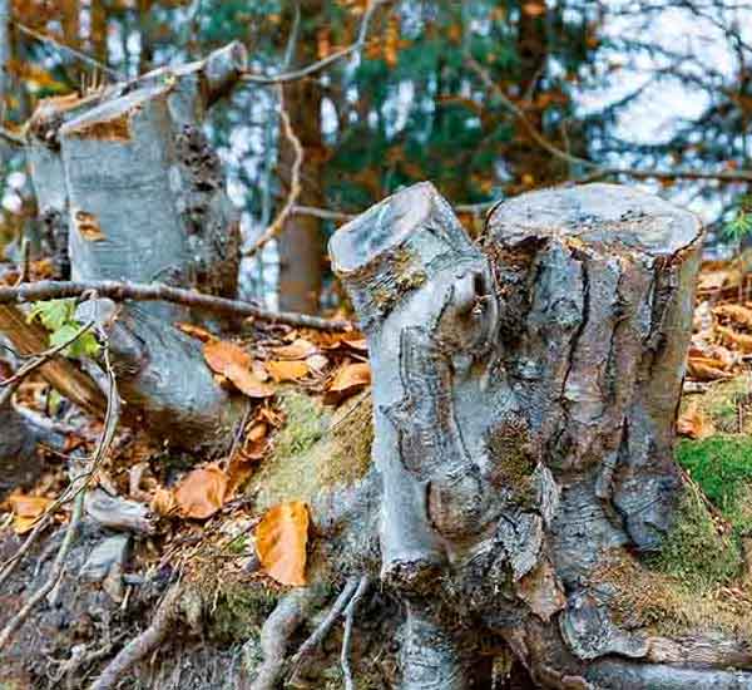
**Question:** how wide is the tree trunk near x=146, y=228, more than 0.28 m?
**Answer:** no

**Question:** how wide the twig near x=292, y=186 is? Use meters. Use a full sentence.
**Answer:** The twig near x=292, y=186 measures 0.01 m across.

**Question:** What is the longest dimension of the tree trunk near x=146, y=228? Use meters. Use a full sentence.
**Answer:** The overall length of the tree trunk near x=146, y=228 works out to 0.33 m.

